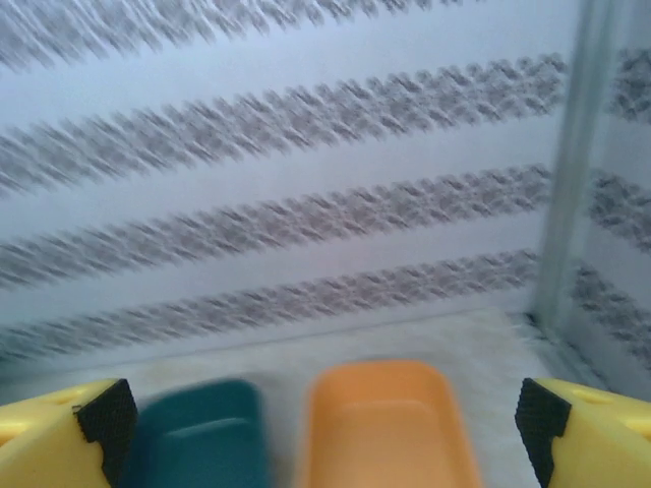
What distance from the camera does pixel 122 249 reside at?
1.804ft

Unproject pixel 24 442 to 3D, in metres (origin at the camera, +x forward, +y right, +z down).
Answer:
(0.063, -0.048, 0.031)

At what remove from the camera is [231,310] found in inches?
24.15

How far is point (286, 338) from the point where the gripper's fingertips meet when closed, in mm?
568

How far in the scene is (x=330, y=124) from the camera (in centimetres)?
48.9

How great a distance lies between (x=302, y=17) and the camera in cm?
42.9

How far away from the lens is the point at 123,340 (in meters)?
0.623

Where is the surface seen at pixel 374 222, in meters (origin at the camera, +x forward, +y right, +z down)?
(0.561, 0.069, -0.037)

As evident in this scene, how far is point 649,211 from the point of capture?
0.432 m

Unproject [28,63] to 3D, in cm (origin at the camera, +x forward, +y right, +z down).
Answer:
(42.8, -32.1, -20.0)

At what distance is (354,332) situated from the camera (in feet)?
2.096

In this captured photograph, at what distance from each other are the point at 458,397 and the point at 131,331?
486mm

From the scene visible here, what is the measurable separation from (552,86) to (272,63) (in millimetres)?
342

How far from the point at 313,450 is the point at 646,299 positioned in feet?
1.357

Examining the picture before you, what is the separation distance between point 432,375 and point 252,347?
0.964ft

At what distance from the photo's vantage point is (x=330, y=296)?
61.5 centimetres

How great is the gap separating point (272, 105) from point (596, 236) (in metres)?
0.450

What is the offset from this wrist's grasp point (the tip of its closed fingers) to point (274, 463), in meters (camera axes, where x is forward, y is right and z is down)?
(0.370, -0.061, 0.215)

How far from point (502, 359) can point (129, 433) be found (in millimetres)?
557

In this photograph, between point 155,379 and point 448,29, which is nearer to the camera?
point 448,29

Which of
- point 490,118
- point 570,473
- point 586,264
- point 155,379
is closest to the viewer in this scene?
point 570,473

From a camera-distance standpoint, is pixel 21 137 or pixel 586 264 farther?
pixel 586 264

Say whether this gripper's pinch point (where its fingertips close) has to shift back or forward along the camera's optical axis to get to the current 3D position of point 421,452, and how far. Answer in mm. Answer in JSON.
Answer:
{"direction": "forward", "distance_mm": 355}

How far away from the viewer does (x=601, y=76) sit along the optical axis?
0.458 m

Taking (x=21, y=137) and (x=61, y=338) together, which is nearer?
(x=21, y=137)

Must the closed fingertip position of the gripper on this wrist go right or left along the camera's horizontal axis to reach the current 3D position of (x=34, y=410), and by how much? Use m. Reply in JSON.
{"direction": "left", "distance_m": 0.055}

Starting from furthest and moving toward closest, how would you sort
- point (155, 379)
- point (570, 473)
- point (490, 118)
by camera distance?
point (155, 379)
point (490, 118)
point (570, 473)
